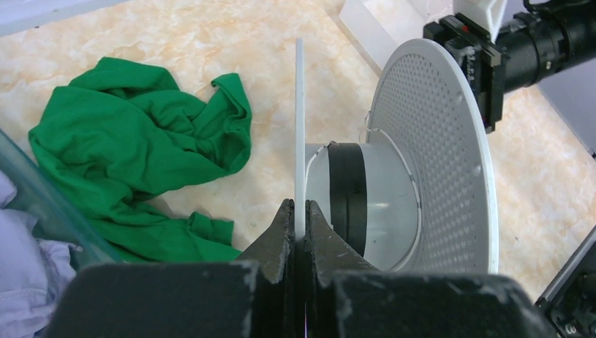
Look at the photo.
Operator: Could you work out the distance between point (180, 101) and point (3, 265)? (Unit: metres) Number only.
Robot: 0.23
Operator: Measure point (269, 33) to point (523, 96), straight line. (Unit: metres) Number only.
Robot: 0.51
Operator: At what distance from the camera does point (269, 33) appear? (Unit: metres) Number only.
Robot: 0.49
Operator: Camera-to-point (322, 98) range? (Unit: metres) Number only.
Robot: 0.48
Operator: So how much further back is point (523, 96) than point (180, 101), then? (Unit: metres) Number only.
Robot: 0.22
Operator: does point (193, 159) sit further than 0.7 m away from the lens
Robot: No.
